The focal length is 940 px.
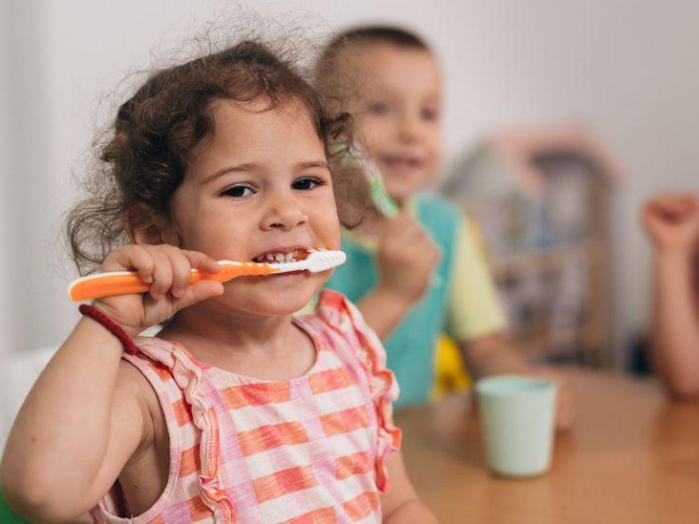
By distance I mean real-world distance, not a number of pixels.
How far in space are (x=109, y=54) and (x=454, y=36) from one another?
104 centimetres

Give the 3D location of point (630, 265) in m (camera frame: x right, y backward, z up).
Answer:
(0.95, -3.12, -0.01)

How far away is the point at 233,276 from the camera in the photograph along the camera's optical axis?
679 millimetres

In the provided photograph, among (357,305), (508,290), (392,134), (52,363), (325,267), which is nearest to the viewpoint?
(52,363)

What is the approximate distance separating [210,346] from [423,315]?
722 mm

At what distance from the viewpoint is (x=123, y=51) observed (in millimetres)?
1912

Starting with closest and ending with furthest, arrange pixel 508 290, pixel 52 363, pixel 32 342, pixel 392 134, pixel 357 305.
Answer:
1. pixel 52 363
2. pixel 357 305
3. pixel 392 134
4. pixel 32 342
5. pixel 508 290

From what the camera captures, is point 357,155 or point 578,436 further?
point 578,436

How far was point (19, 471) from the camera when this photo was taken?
57 cm

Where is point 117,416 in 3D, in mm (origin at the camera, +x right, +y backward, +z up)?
(-153, -627, -102)

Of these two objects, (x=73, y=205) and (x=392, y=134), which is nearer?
(x=73, y=205)

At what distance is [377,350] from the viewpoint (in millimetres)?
830

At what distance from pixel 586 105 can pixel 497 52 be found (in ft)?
1.63

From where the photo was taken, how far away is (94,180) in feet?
2.46

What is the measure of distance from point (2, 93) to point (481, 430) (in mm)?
1386

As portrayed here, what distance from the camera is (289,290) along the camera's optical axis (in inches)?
27.9

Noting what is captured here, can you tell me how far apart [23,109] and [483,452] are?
1.36 metres

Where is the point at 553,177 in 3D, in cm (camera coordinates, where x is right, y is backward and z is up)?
(61, -279, 26)

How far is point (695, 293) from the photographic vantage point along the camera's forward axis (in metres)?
1.47

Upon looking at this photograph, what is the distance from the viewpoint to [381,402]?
2.65 ft

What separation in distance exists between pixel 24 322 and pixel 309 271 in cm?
153

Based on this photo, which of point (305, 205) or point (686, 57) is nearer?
point (305, 205)

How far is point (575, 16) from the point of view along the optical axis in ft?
9.84
